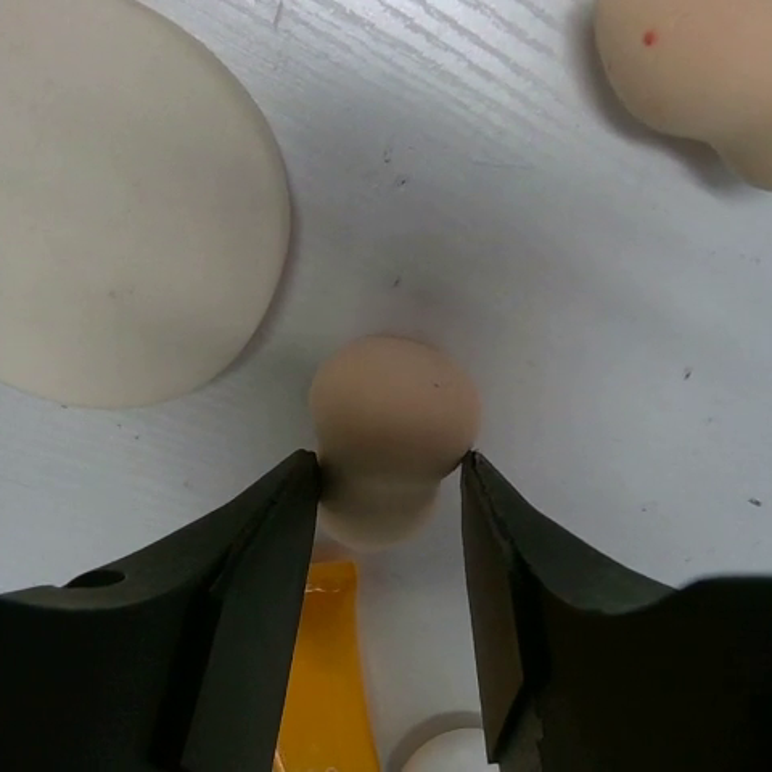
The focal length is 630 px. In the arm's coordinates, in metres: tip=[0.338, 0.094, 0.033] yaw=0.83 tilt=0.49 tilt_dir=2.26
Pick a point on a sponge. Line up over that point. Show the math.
Sponge: pixel (391, 427)
Where the gripper would land: (388, 465)
Error right in the picture ≈ 0.001 m
Error up in the picture ≈ 0.016 m
Picture right, in the arm's axes = (cos(yaw), sin(yaw)) = (cos(0.83), sin(0.83)) = (0.675, 0.738)
Picture up, in the arm's axes = (-sin(yaw), cos(yaw)) = (-0.738, 0.675)
Move = error right × picture right + error up × picture up = 0.001 × (0.675, 0.738) + 0.016 × (-0.738, 0.675) = (-0.011, 0.012) m
Goal = tip + move = (0.338, 0.094) + (-0.011, 0.012) = (0.327, 0.106) m
Length of the move = √((-0.011)² + 0.012²) = 0.016 m
Lined up already (within 0.02 m)? 0.016 < 0.02, so yes
